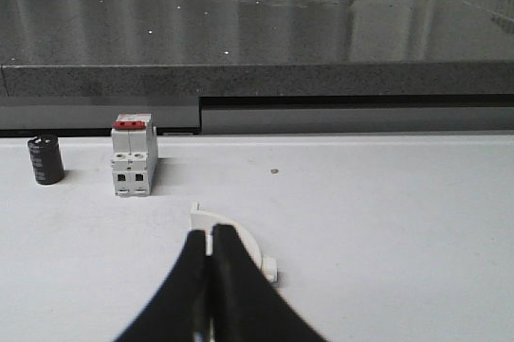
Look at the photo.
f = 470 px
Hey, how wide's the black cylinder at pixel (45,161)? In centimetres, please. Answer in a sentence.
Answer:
Width-wise, the black cylinder at pixel (45,161) comes in at 2.9cm.
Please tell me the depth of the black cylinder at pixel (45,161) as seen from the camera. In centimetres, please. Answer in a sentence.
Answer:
The black cylinder at pixel (45,161) sits 48.5cm from the camera.
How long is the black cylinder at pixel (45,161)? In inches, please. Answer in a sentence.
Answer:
The longest visible dimension of the black cylinder at pixel (45,161) is 2.1in.
